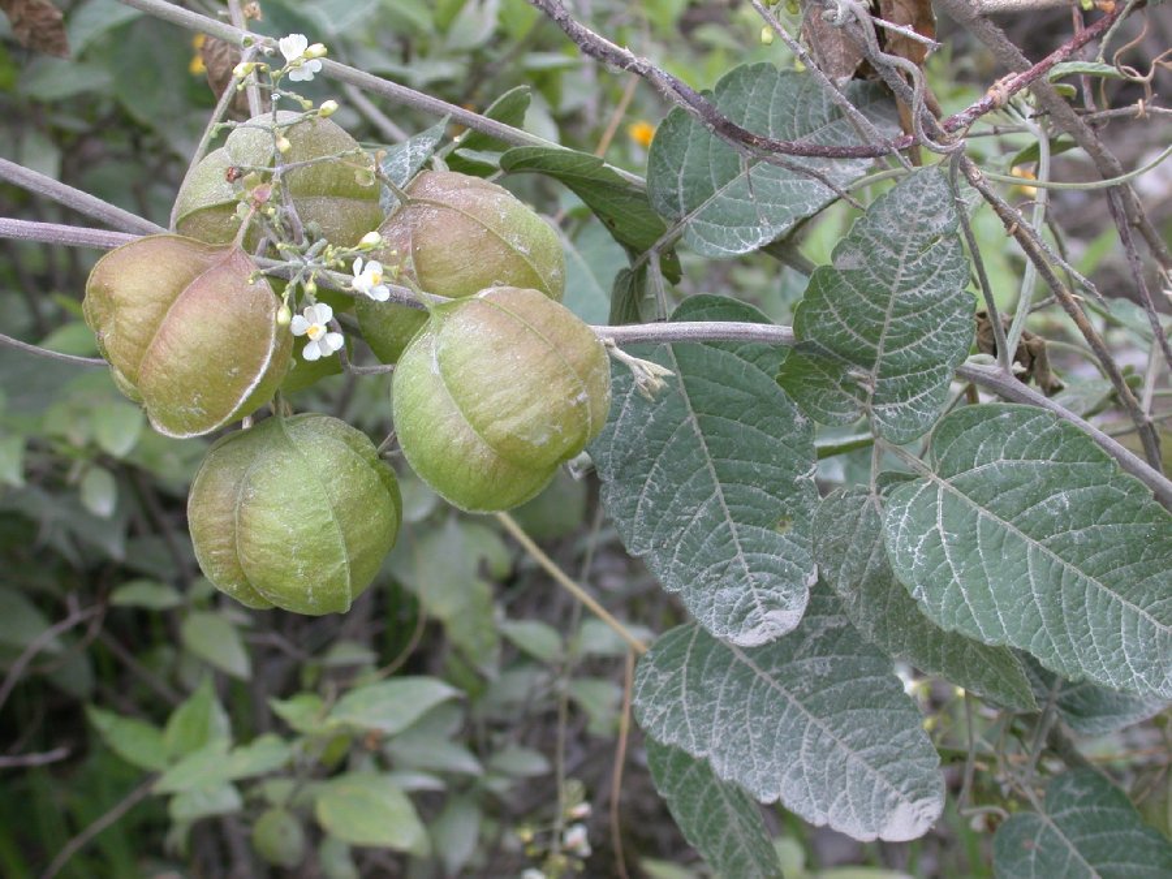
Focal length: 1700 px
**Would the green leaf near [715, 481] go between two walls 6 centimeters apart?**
yes

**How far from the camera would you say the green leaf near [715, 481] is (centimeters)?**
approximately 28.8 centimeters

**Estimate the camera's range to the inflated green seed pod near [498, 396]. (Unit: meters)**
approximately 0.238 meters

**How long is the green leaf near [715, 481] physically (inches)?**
approximately 2.3 inches

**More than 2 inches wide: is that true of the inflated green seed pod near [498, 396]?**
no

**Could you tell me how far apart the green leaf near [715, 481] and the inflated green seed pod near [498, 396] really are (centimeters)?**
approximately 6.2 centimeters

